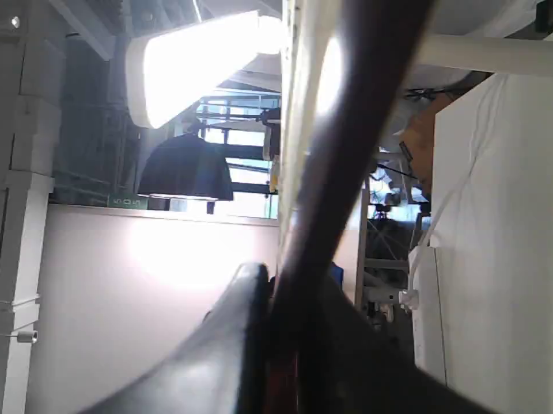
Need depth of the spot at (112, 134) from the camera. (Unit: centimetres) 594.2 cm
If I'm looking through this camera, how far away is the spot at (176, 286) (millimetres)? 4646 mm
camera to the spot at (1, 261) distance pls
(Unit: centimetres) 433.6 cm
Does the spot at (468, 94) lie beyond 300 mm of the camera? yes
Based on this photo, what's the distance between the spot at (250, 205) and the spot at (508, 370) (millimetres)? 4683 mm
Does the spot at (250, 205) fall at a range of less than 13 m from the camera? yes
